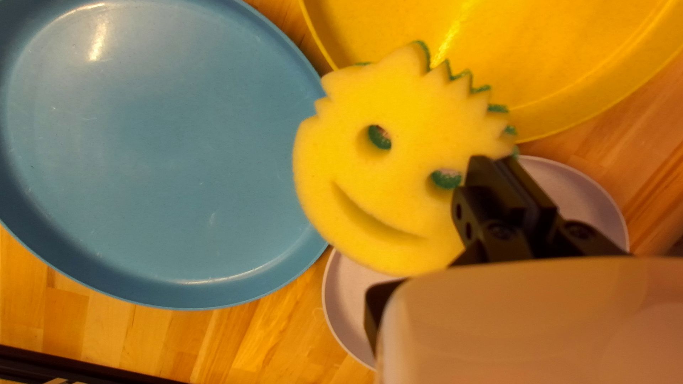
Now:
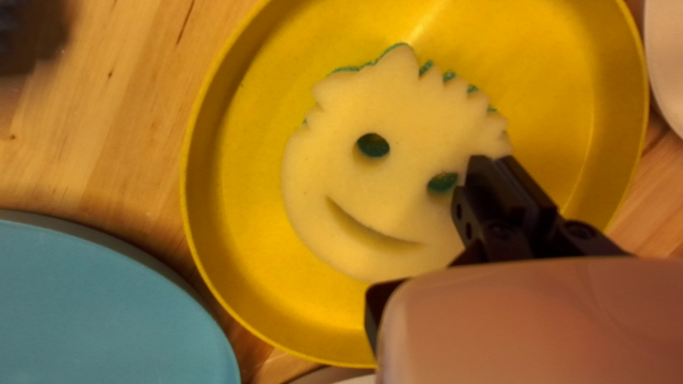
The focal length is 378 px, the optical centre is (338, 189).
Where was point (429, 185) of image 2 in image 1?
moved
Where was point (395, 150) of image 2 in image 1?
moved
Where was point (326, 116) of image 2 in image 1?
moved
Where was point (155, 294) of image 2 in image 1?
[268, 73]
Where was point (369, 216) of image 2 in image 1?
moved
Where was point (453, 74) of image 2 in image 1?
moved
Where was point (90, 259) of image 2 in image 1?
[213, 32]
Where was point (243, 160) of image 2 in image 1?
out of view
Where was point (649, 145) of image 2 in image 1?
out of view
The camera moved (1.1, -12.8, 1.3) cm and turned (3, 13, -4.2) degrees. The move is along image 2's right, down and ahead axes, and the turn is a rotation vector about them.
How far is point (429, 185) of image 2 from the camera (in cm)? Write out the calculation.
In image 1: it moved, so can't triangulate
Estimated depth: about 16.6 cm
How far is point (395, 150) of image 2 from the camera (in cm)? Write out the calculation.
In image 1: it moved, so can't triangulate
Estimated depth: about 15.2 cm
